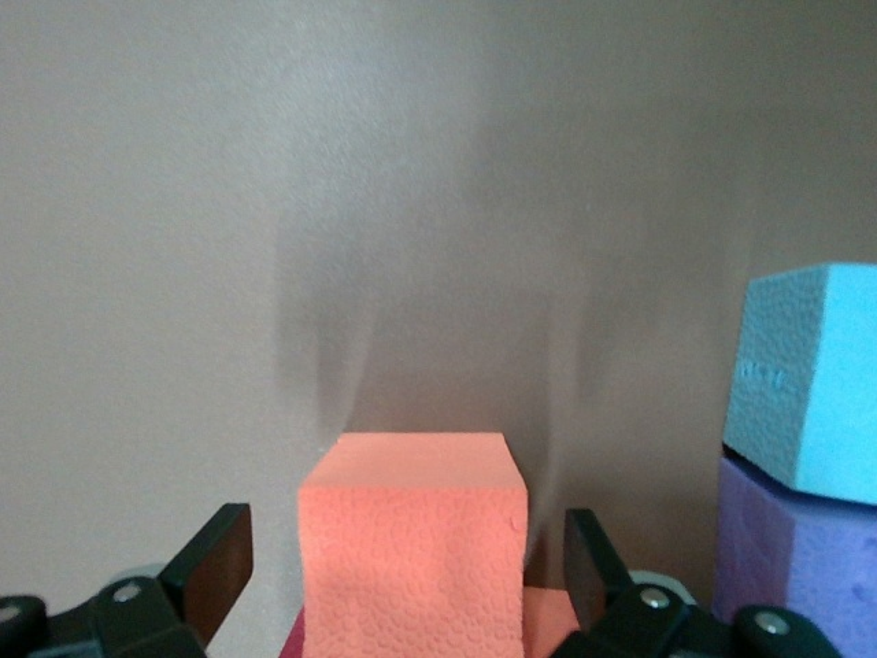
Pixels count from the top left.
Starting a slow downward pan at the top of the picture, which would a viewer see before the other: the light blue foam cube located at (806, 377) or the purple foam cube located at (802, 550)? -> the light blue foam cube
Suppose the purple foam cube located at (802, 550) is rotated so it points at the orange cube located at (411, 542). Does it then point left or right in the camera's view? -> left
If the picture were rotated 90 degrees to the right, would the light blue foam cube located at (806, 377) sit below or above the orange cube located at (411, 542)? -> below
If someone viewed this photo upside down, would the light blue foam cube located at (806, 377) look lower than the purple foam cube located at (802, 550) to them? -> yes
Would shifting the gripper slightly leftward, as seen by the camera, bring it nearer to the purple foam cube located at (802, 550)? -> no
